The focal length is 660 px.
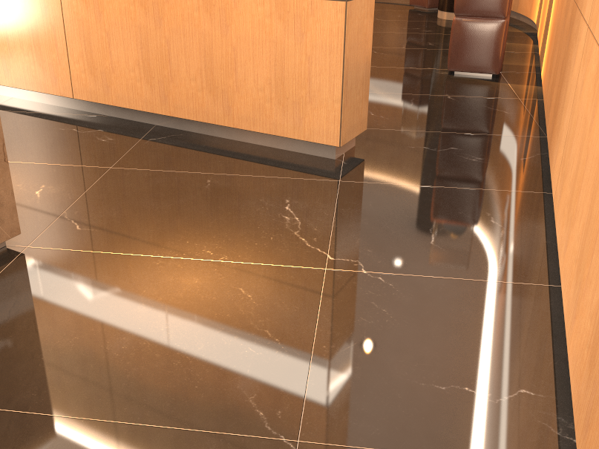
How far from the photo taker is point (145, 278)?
2.69m

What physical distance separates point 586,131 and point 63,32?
360 cm

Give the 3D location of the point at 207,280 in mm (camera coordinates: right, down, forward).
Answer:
(-375, 230, 2679)

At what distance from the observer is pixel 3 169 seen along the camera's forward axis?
275 cm

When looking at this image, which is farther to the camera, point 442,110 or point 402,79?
point 402,79

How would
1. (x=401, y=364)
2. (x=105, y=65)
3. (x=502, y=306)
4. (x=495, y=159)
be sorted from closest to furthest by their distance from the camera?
(x=401, y=364)
(x=502, y=306)
(x=495, y=159)
(x=105, y=65)

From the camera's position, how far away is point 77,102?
4845 mm

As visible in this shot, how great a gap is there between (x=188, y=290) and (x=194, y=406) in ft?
2.23

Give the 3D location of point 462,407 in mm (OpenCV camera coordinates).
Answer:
(498, 559, 2032)

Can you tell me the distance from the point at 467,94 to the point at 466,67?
2.22ft

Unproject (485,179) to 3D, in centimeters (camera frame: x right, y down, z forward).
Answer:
(105, -26, 374)

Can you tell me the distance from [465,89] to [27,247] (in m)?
3.96

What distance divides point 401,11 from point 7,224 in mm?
8165

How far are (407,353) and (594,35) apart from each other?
1.44m

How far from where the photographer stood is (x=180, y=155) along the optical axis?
4.01m

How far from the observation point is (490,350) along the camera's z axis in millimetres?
2296

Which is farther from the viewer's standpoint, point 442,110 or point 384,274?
point 442,110

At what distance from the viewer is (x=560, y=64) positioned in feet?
12.9

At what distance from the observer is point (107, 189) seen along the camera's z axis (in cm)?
352

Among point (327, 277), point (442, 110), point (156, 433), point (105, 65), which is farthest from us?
point (442, 110)

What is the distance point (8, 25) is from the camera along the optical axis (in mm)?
4805

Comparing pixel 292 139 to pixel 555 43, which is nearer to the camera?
pixel 292 139

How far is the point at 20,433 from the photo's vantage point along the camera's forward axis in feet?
6.21
